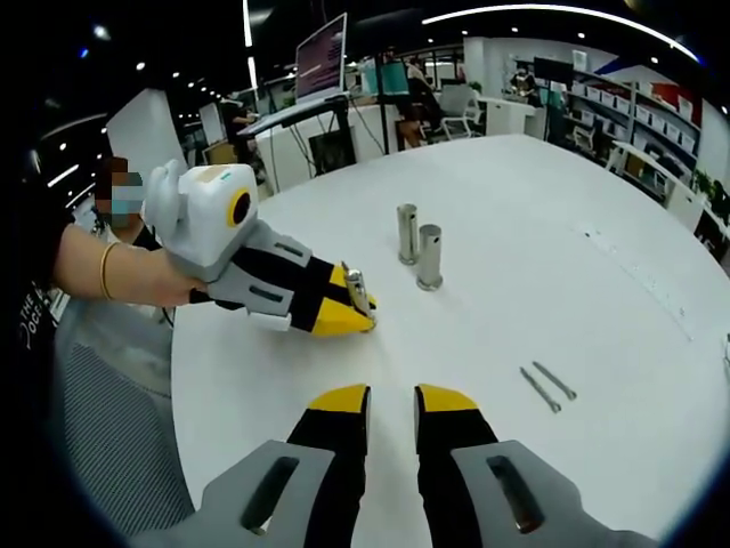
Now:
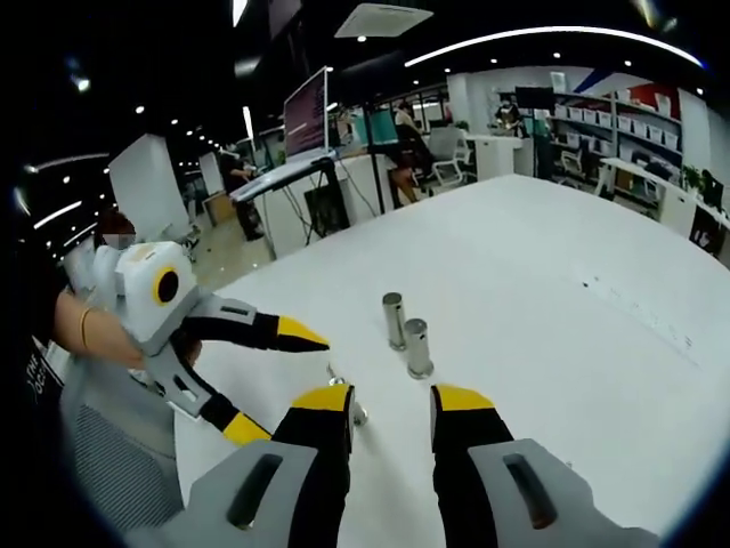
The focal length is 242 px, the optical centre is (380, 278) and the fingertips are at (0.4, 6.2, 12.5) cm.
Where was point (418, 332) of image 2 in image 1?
[433, 235]
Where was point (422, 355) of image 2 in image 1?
[433, 264]
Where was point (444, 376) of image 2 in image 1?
[452, 293]
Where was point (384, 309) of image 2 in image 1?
[398, 218]
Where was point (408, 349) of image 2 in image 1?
[418, 262]
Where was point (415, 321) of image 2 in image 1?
[430, 226]
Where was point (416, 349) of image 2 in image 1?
[428, 256]
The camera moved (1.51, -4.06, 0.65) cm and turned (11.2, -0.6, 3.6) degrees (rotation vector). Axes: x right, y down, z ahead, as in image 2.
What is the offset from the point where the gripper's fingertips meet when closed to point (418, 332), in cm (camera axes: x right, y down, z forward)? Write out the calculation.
Match in image 1: (433, 235)
Lens distortion: small
Corrected for the turn = (433, 235) rotated by (-11.2, 0.6, -3.6) degrees = (433, 279)
Parallax in y = 279 - 332 = -53 px
Pixels from centre = 279 - 278 = 1 px
Depth = (focal length * move down - pixels from centre * move ahead) / parallax = (242 * (-4.06) - 1 * 0.65) / (-53) = (-982.52 - 0.65) / (-53) = -983.17 / (-53) = 18.6 cm
Right of the camera ~ 3.0 cm
Down from the camera ~ 4.3 cm
From the fingertips = (right, down, depth) - fingertips = (3.0, 4.3, 18.6) - (0.4, 6.2, 12.5) = (2.6, -1.9, 6.1) cm
If I closed now, would that point be between the fingertips? no
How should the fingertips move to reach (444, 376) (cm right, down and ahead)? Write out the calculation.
Match in image 1: (452, 293)
Lens distortion: too large to triangulate
Estimated depth ~ 21.5 cm
Right of the camera ~ 6.1 cm
Down from the camera ~ 9.4 cm
From the fingertips = (right, down, depth) - fingertips = (6.1, 9.4, 21.5) - (0.4, 6.2, 12.5) = (5.7, 3.2, 9.0) cm
If I closed now, would that point be between the fingertips? no
